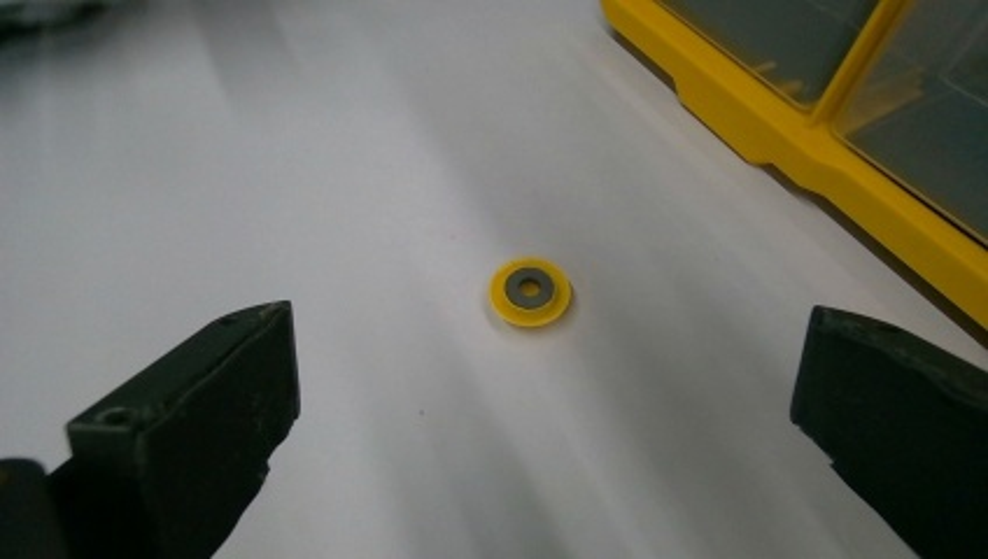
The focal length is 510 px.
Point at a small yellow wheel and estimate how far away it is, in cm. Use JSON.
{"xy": [530, 285], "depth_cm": 18.9}
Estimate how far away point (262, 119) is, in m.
0.252
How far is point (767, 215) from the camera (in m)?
0.208
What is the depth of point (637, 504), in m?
0.149
